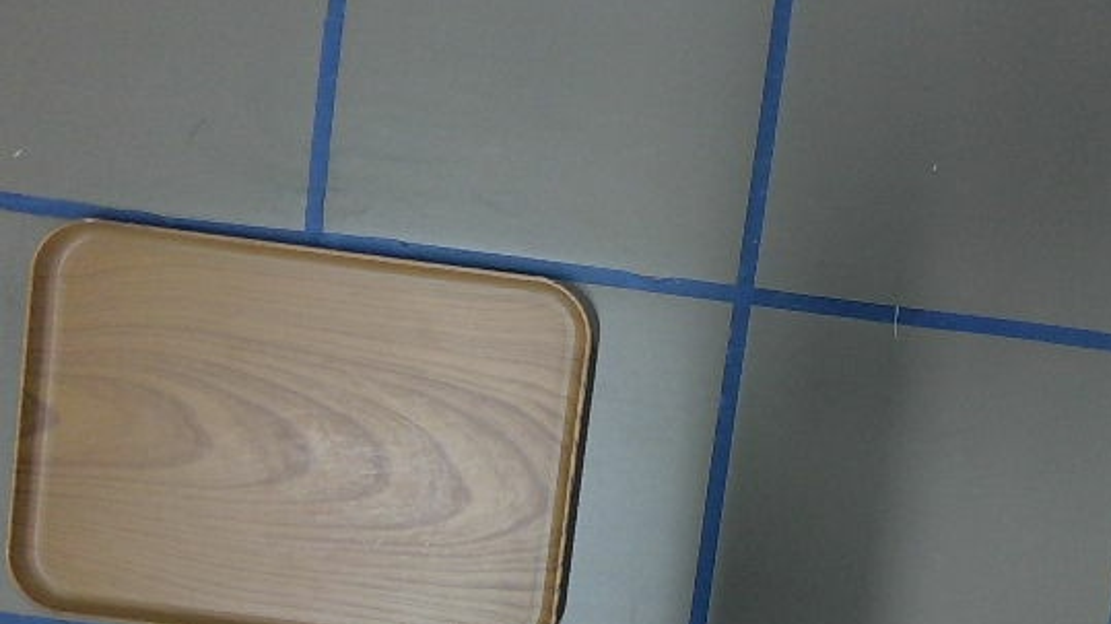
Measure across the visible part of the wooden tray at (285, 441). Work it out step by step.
Actual size ≈ 31.1 cm
Edge pixels: (24, 410), (574, 479)
Apparent size = √((574 − 24)² + (479 − 410)²) = 554 px
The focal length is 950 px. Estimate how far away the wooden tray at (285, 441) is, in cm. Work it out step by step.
Distance = focal length × actual size / apparent size = 950 × 31.1 / 554 = 53.3 cm
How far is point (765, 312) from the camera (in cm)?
53.8
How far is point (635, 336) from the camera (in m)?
0.538
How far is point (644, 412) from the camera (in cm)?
54.1
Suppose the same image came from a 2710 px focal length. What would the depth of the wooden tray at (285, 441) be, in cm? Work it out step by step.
Distance = focal length × actual size / apparent size = 2710 × 31.1 / 554 = 152.1 cm
